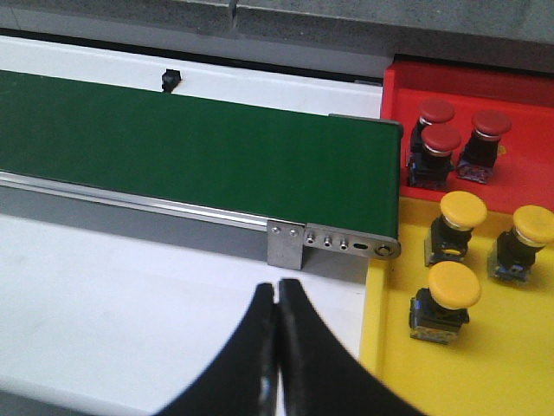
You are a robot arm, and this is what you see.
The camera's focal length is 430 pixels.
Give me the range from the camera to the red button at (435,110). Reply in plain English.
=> Around 17.7 inches.
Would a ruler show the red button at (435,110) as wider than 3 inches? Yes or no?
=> No.
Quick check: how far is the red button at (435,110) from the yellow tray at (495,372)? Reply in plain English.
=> roughly 10.0 inches
